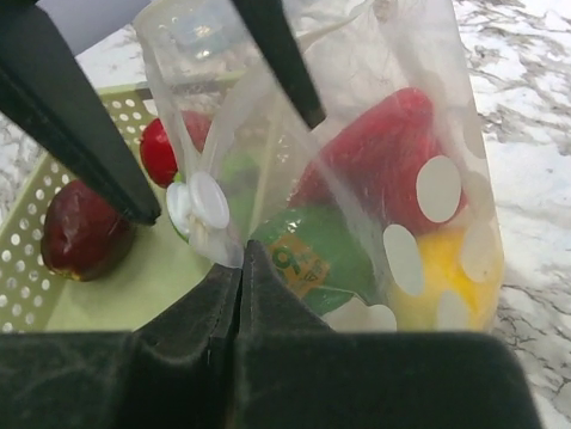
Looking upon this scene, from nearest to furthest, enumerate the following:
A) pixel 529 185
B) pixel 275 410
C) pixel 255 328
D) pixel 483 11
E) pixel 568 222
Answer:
pixel 275 410
pixel 255 328
pixel 568 222
pixel 529 185
pixel 483 11

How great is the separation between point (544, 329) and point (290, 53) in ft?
0.932

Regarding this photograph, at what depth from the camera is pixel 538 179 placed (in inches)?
14.54

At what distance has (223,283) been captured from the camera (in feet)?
0.347

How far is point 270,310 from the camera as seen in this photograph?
0.090 metres

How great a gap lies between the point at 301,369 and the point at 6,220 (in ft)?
1.280

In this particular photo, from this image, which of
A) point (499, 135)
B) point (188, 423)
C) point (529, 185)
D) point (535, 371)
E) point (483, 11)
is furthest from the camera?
point (483, 11)

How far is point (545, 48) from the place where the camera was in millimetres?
451

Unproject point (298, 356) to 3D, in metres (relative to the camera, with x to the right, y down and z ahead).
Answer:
(0.001, 0.010, 0.033)

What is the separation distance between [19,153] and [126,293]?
0.283 metres

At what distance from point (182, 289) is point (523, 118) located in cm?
32.4

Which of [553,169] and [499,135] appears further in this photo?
[499,135]

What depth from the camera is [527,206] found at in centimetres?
35.8

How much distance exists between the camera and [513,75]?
440mm

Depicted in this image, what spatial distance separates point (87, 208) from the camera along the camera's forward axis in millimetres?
360

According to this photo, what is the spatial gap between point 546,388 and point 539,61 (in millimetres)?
305

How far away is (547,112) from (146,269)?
1.209 ft

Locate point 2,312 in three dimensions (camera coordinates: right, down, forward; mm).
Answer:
(-212, 74, 344)

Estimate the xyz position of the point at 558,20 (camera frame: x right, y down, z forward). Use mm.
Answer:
(275, -195, 470)

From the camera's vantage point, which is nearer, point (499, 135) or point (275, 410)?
point (275, 410)

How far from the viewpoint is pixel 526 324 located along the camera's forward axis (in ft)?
1.016

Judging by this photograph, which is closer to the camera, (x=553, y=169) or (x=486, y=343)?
(x=486, y=343)

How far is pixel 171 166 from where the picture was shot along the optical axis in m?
0.386
